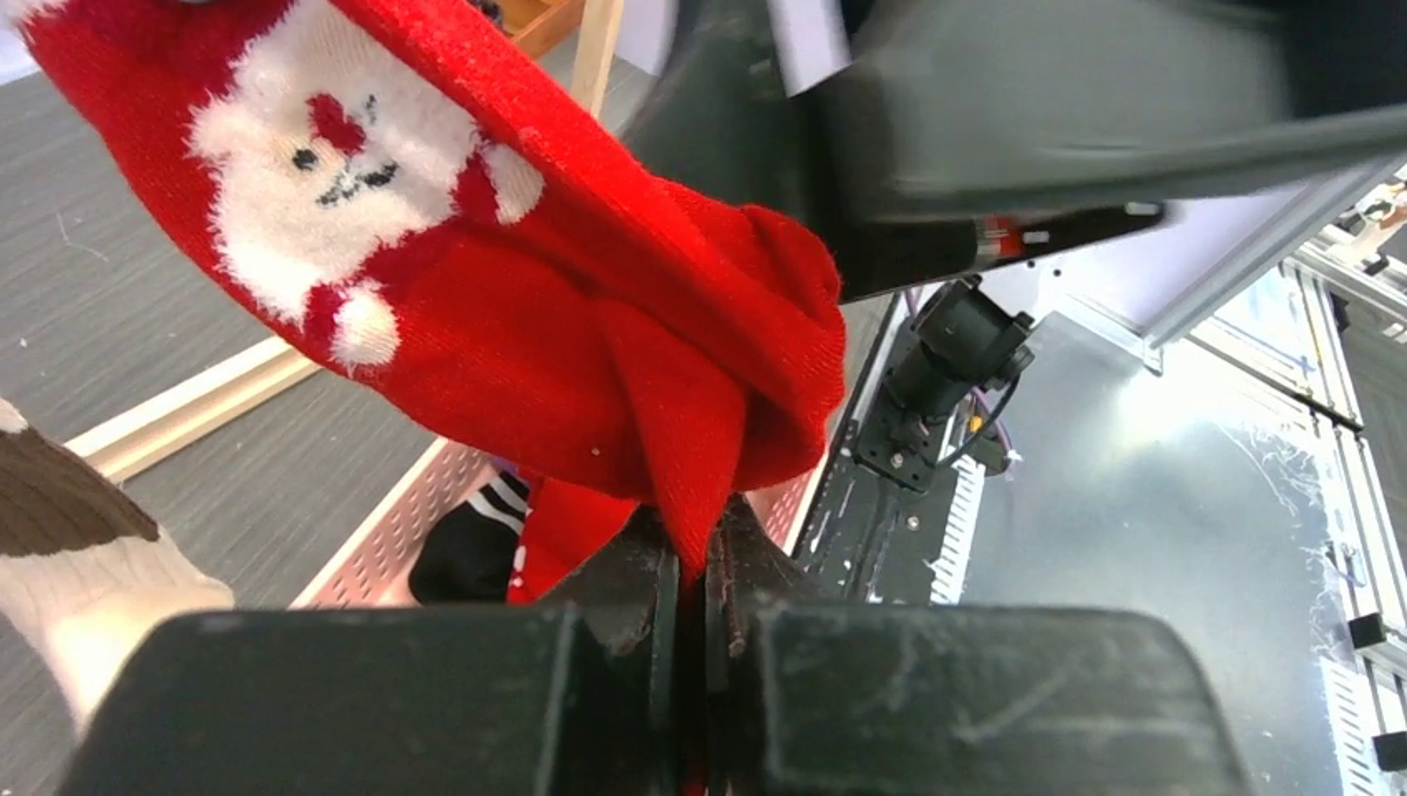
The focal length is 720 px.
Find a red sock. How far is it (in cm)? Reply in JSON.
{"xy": [583, 314], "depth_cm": 10.0}
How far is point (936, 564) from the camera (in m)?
0.558
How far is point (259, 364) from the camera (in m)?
0.443
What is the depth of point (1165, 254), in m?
0.781
